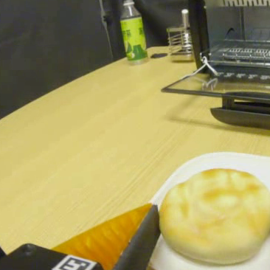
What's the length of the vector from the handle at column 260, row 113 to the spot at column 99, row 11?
Just about 88.4cm.
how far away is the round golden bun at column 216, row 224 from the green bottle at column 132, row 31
Estimated: 56.7cm.
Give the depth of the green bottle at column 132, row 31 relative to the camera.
Approximately 55.6cm.
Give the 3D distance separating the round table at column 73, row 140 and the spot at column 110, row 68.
Looks like 40.4cm.
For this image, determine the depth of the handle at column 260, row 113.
Maybe 23.7cm.
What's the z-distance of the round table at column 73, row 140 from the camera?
31.5cm from the camera.
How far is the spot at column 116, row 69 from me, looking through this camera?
It's roughly 62.5cm from the lens.
